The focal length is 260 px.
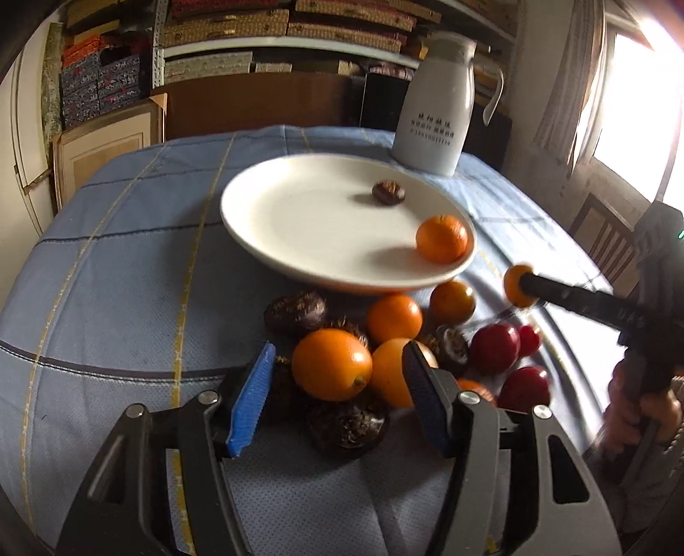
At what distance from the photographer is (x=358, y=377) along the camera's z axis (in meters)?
0.113

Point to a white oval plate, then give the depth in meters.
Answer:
(299, 223), 0.259 meters

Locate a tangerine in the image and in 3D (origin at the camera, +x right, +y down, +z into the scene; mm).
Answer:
(441, 238), at (88, -38, 211)

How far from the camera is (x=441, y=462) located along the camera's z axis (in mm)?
120

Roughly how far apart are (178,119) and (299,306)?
3.850 feet

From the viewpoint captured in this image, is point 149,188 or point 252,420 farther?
point 149,188

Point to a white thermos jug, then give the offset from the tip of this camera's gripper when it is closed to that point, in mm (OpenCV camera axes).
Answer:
(435, 115), offset (174, -332, 248)

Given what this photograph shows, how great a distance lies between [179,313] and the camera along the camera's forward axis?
0.170 metres

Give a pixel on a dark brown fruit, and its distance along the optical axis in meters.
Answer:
(388,192), 0.300 meters

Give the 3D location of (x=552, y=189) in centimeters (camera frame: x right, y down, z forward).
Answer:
(123.1, -53.2, 106.9)

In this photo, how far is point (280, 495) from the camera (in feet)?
0.330

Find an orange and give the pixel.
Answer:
[331, 364]

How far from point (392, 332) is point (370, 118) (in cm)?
117.5

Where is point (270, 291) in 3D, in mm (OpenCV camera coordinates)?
(-53, 8, 199)

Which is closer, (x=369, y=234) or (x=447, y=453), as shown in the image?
(x=447, y=453)

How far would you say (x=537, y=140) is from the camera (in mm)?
1037

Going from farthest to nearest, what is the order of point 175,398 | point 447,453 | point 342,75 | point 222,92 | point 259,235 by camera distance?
point 342,75 → point 222,92 → point 259,235 → point 175,398 → point 447,453

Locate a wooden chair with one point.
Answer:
[604,239]

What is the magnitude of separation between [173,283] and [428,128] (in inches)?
18.12

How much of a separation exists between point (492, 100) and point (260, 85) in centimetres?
94.1

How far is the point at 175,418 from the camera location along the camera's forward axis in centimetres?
6.6

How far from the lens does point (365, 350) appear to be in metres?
0.121

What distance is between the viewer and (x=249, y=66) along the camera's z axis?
0.809 m
